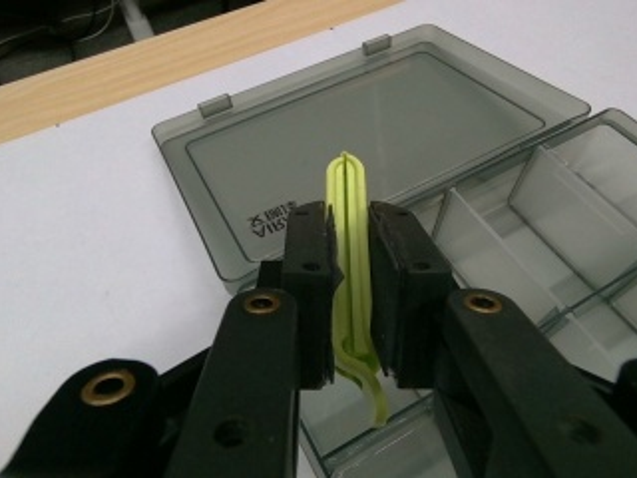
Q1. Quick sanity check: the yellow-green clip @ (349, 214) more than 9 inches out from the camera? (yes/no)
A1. No.

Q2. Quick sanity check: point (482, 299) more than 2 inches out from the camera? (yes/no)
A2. Yes.

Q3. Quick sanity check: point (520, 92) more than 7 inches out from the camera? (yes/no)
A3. Yes.

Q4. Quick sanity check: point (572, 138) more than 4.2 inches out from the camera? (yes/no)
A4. Yes.

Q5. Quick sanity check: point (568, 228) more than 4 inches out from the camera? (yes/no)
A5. Yes.

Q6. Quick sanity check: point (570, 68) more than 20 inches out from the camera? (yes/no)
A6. No.

